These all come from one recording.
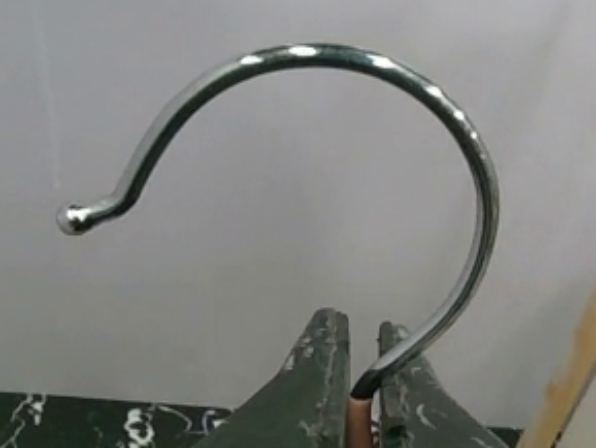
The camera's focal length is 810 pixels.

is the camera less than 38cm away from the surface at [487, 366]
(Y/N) N.
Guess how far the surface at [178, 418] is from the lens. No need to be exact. About 78cm.
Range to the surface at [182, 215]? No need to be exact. About 67cm.
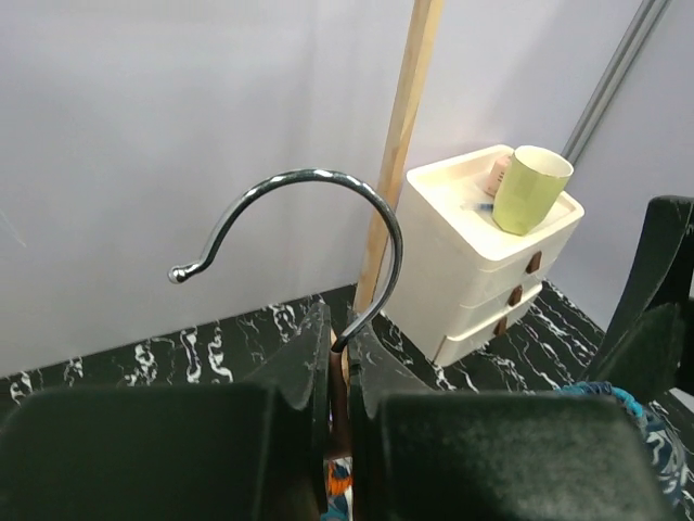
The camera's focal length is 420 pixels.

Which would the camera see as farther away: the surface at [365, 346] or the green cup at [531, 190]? The green cup at [531, 190].
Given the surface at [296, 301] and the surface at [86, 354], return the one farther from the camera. The surface at [296, 301].
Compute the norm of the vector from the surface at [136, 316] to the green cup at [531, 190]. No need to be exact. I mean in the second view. About 62cm.
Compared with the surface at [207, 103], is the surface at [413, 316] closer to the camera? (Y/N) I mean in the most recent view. N.
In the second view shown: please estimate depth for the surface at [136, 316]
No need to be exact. About 65cm.
